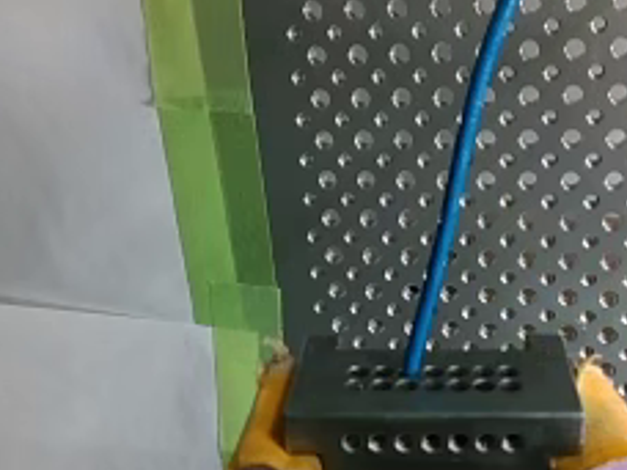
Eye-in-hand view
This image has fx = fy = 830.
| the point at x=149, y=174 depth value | 446 millimeters |
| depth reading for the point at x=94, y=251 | 472 millimeters |
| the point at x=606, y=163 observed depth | 374 millimeters |
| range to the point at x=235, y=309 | 458 millimeters |
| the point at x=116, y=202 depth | 457 millimeters |
